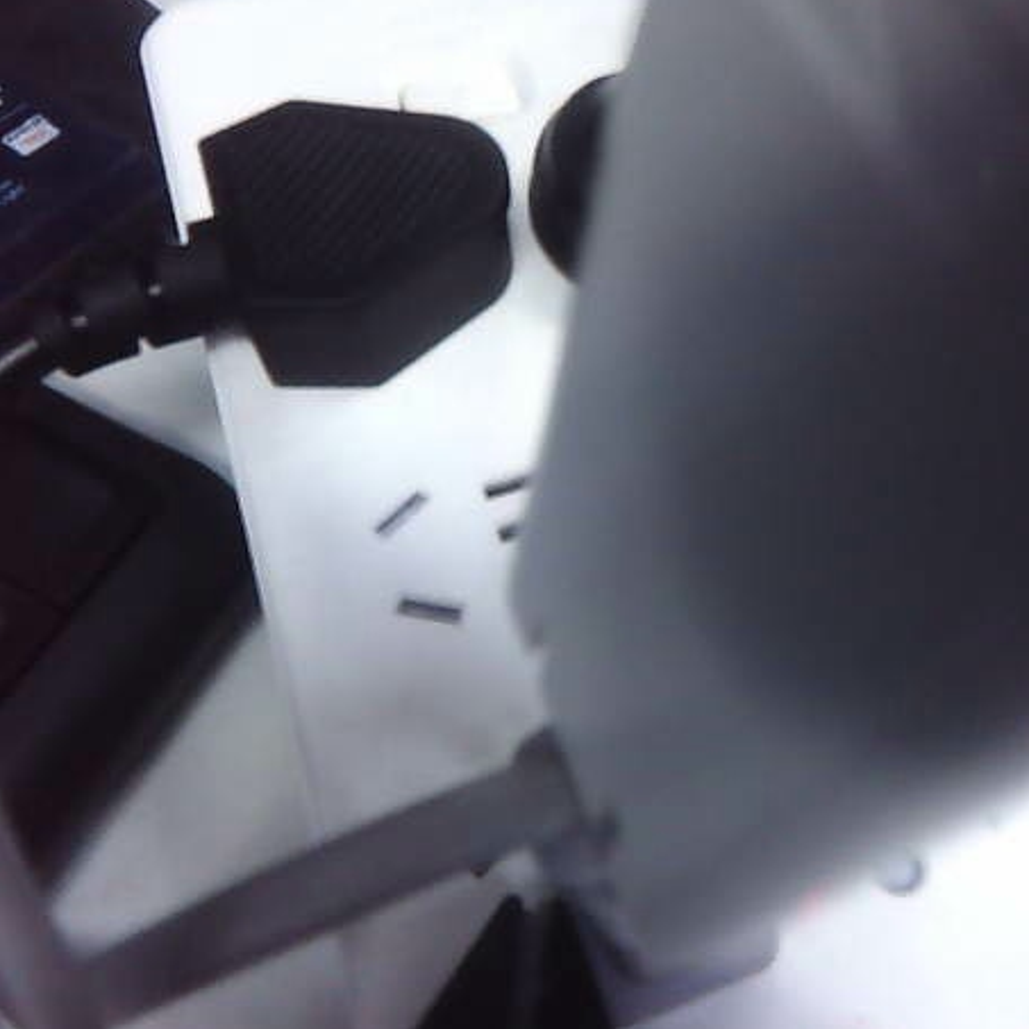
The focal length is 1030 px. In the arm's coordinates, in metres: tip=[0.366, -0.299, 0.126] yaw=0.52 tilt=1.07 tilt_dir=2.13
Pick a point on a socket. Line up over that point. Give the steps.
Socket: at (369, 439)
Going straight down, the gripper lands at: (533, 913)
Offset right in the picture: about -0.027 m
Offset up in the picture: about 0.058 m
Picture right, in the arm's axes = (cos(yaw), sin(yaw)) = (cos(0.52), sin(0.52)) = (0.868, 0.497)
Picture up, in the arm's axes = (-sin(yaw), cos(yaw)) = (-0.497, 0.868)
Move = offset right * picture right + offset up * picture up = -0.027 * (0.868, 0.497) + 0.058 * (-0.497, 0.868) = (-0.052, 0.037) m
Goal = tip + move = (0.366, -0.299) + (-0.052, 0.037) = (0.314, -0.262) m
Distance to move = sqrt((-0.052)^2 + 0.037^2) = 0.064 m
Already lined up (within 0.02 m)? 0.064 >= 0.02, so no
